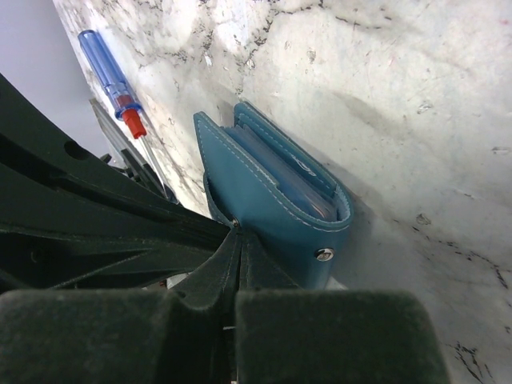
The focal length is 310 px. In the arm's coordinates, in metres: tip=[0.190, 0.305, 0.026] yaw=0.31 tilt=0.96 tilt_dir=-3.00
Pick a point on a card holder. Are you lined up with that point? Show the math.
Card holder: at (258, 195)
Going straight down, the gripper lands at: (246, 235)
Error right in the image ≈ 0.013 m
Error up in the image ≈ 0.036 m
Image right, in the arm's axes = (cos(yaw), sin(yaw)) = (cos(0.31), sin(0.31)) = (0.952, 0.305)
Image up, in the arm's axes = (-sin(yaw), cos(yaw)) = (-0.305, 0.952)
Move = error right × image right + error up × image up = 0.013 × (0.952, 0.305) + 0.036 × (-0.305, 0.952) = (0.001, 0.038) m
Target = tip + move = (0.190, 0.305) + (0.001, 0.038) = (0.191, 0.343) m
Length of the move = √(0.001² + 0.038²) = 0.038 m
Lined up (within 0.02 m)? 0.038 ≥ 0.02, so no
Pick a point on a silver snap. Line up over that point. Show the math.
Silver snap: at (324, 254)
Going straight down, the gripper lands at: (246, 235)
Error right in the image ≈ 0.044 m
Error up in the image ≈ 0.029 m (measured parallel to the ground, though from here the point appears below the landing spot)
Image right, in the arm's axes = (cos(yaw), sin(yaw)) = (cos(0.31), sin(0.31)) = (0.952, 0.305)
Image up, in the arm's axes = (-sin(yaw), cos(yaw)) = (-0.305, 0.952)
Move = error right × image right + error up × image up = 0.044 × (0.952, 0.305) + 0.029 × (-0.305, 0.952) = (0.033, 0.041) m
Target = tip + move = (0.190, 0.305) + (0.033, 0.041) = (0.223, 0.346) m
Length of the move = √(0.033² + 0.041²) = 0.053 m
Lined up before moving (within 0.02 m)? 0.053 ≥ 0.02, so no
